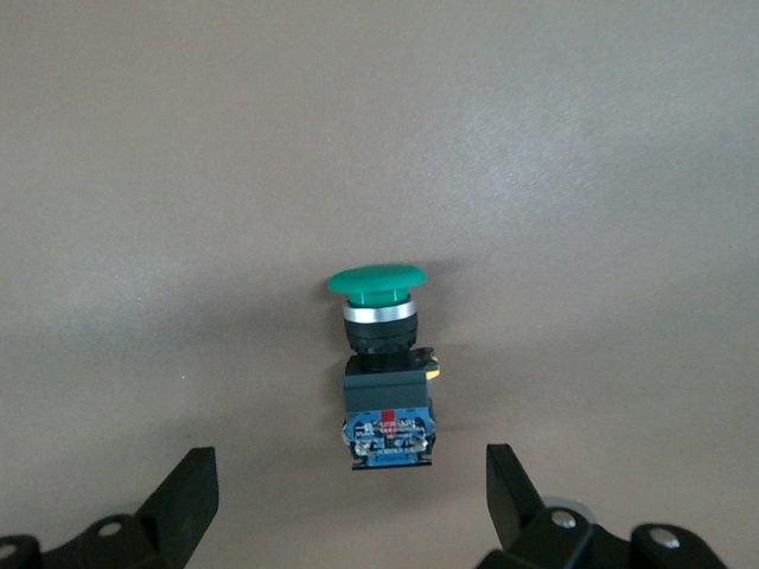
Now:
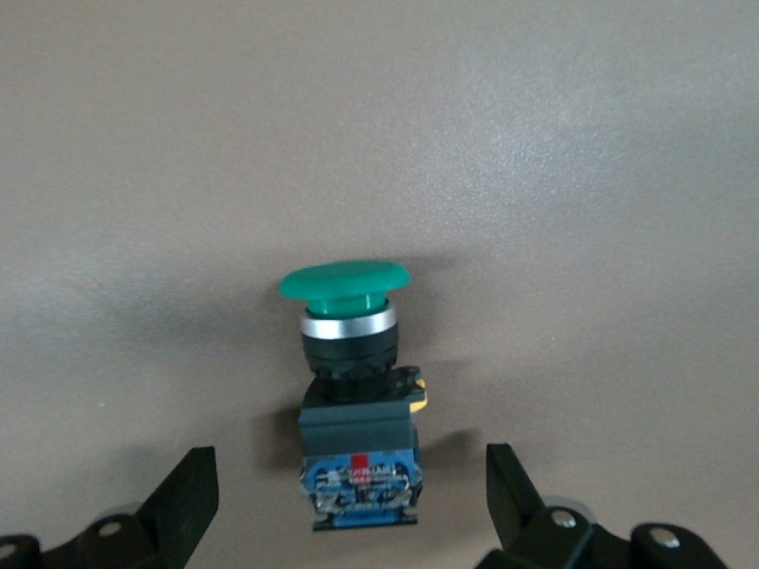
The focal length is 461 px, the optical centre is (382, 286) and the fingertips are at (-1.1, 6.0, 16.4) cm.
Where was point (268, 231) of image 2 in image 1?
[315, 242]
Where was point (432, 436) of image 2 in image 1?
[442, 402]
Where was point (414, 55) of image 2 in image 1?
[429, 105]
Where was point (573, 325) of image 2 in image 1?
[555, 316]
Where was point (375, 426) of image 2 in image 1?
[400, 389]
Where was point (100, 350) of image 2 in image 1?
[183, 335]
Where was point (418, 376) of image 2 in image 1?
[432, 353]
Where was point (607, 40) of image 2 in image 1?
[580, 94]
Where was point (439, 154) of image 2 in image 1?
[449, 182]
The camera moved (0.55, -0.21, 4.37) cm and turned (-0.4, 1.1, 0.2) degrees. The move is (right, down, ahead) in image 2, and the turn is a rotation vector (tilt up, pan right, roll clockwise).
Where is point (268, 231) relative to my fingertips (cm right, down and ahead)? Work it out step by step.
Match in image 1: (315, 242)
Lens distortion: small
Without the rotation = (315, 242) rotated by (0.4, -1.1, -0.2) degrees = (306, 239)
Parallax in x = 306 − 268 = 38 px
Pixels from centre = 306 − 382 = -76 px
Depth = (focal length × move right − pixels from centre × move ahead) / parallax = (461 × 0.55 − (-76) × 4.37) / 38 = (253.55 − (-332.12)) / 38 = 585.67 / 38 = 15.4 cm
Right of the camera = (x − centre x) × depth / focal length = (268 − 382) × 15.4 / 461 = -3.8 cm
Down from the camera = (y − centre y) × depth / focal length = (231 − 286) × 15.4 / 461 = -1.8 cm
From the fingertips = (right, down, depth) − fingertips = (-3.8, -1.8, 15.4) − (-1.1, 6.0, 16.4) = (-2.7, -7.8, -1.0) cm
Between the fingers? no
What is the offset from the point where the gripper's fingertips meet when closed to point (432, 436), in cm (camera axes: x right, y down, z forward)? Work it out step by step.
Match in image 1: (442, 402)
Lens distortion: small
Without the rotation = (442, 402) rotated by (0.4, -1.1, -0.2) degrees = (433, 398)
Parallax in y = 398 − 436 = -38 px
Pixels from centre = 398 − 286 = 112 px
Depth = (focal length × move down − pixels from centre × move ahead) / parallax = (461 × (-0.21) − 112 × 4.37) / (-38) = (-96.81 − 489.44) / (-38) = -586.25 / (-38) = 15.4 cm
Right of the camera = (x − centre x) × depth / focal length = (432 − 382) × 15.4 / 461 = 1.7 cm
Down from the camera = (y − centre y) × depth / focal length = (436 − 286) × 15.4 / 461 = 5.0 cm
From the fingertips = (right, down, depth) − fingertips = (1.7, 5.0, 15.4) − (-1.1, 6.0, 16.4) = (2.8, -1.0, -1.0) cm
Between the fingers? maybe
